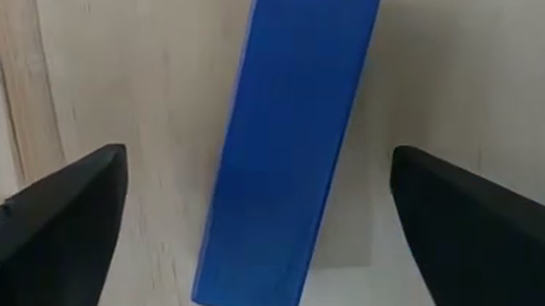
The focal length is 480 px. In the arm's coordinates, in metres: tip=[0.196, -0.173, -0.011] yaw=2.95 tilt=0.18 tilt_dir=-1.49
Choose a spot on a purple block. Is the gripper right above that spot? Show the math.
Purple block: pixel (287, 144)
Spot straight below the gripper: (269, 170)
Gap right in the image ≈ 0.003 m
Gap up in the image ≈ 0.009 m
Image right, in the arm's axes = (cos(yaw), sin(yaw)) = (cos(2.95), sin(2.95)) = (-0.982, 0.190)
Image up, in the arm's axes = (-sin(yaw), cos(yaw)) = (-0.190, -0.982)
Move = gap right × image right + gap up × image up = 0.003 × (-0.982, 0.190) + 0.009 × (-0.190, -0.982) = (-0.005, -0.008) m
New position = tip + move = (0.196, -0.173) + (-0.005, -0.008) = (0.191, -0.181) m
Distance to move = √((-0.005)² + (-0.008)²) = 0.009 m
Lined up (within 0.02 m)? 0.009 < 0.02, so yes
